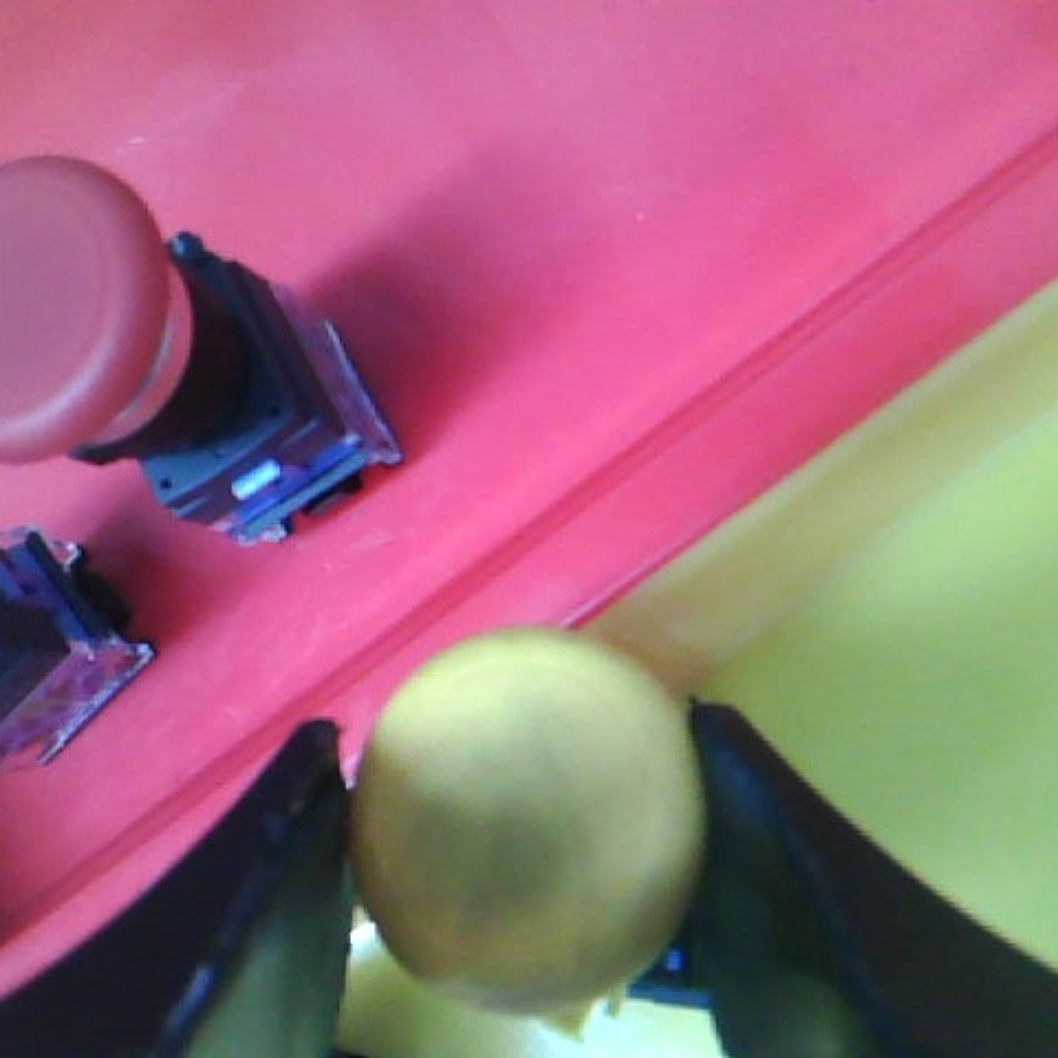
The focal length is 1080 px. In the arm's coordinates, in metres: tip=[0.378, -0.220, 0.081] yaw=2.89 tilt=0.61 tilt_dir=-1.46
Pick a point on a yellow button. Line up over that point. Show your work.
Yellow button: pixel (525, 816)
Going straight down, the gripper lands at: (534, 801)
Gap right in the image ≈ 0.004 m
Gap up in the image ≈ 0.000 m
Image right, in the arm's axes = (cos(yaw), sin(yaw)) = (cos(2.89), sin(2.89)) = (-0.969, 0.249)
Image up, in the arm's axes = (-sin(yaw), cos(yaw)) = (-0.249, -0.969)
Move = gap right × image right + gap up × image up = 0.004 × (-0.969, 0.249) + 0.000 × (-0.249, -0.969) = (-0.004, 0.001) m
Goal = tip + move = (0.378, -0.220) + (-0.004, 0.001) = (0.374, -0.219) m
Distance to move = √((-0.004)² + 0.001²) = 0.004 m
Already lined up (within 0.02 m)? 0.004 < 0.02, so yes
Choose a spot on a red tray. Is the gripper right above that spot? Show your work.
Red tray: pixel (470, 221)
Going straight down, the gripper lands at: (534, 801)
Gap right in the image ≈ -0.025 m
Gap up in the image ≈ 0.100 m
Image right, in the arm's axes = (cos(yaw), sin(yaw)) = (cos(2.89), sin(2.89)) = (-0.969, 0.249)
Image up, in the arm's axes = (-sin(yaw), cos(yaw)) = (-0.249, -0.969)
Move = gap right × image right + gap up × image up = -0.025 × (-0.969, 0.249) + 0.100 × (-0.249, -0.969) = (-0.001, -0.103) m
Goal = tip + move = (0.378, -0.220) + (-0.001, -0.103) = (0.377, -0.323) m
Distance to move = √((-0.001)² + (-0.103)²) = 0.103 m
Lined up (within 0.02 m)? 0.103 ≥ 0.02, so no
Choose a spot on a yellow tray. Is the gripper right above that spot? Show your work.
Yellow tray: pixel (1001, 616)
Going straight down, the gripper lands at: (534, 801)
Gap right in the image ≈ 0.058 m
Gap up in the image ≈ 0.023 m
Image right, in the arm's axes = (cos(yaw), sin(yaw)) = (cos(2.89), sin(2.89)) = (-0.969, 0.249)
Image up, in the arm's axes = (-sin(yaw), cos(yaw)) = (-0.249, -0.969)
Move = gap right × image right + gap up × image up = 0.058 × (-0.969, 0.249) + 0.023 × (-0.249, -0.969) = (-0.062, -0.008) m
Goal = tip + move = (0.378, -0.220) + (-0.062, -0.008) = (0.316, -0.228) m
Distance to move = √((-0.062)² + (-0.008)²) = 0.063 m
Lined up (within 0.02 m)? 0.063 ≥ 0.02, so no
